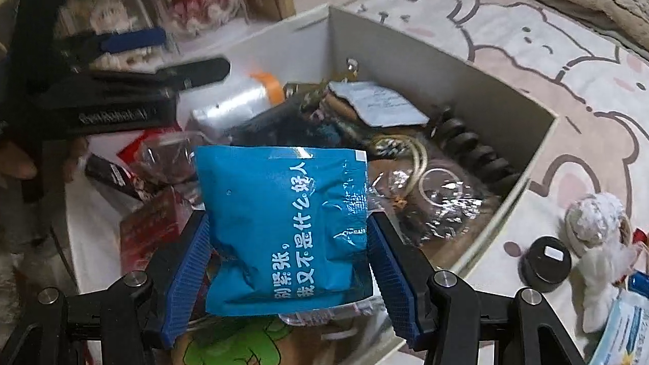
Of the two, the white box located at (311, 45) and the blue snack packet located at (285, 210), the one nearest the camera is the blue snack packet.
From the image, the width of the blue snack packet located at (285, 210) is estimated at 5.6 cm.
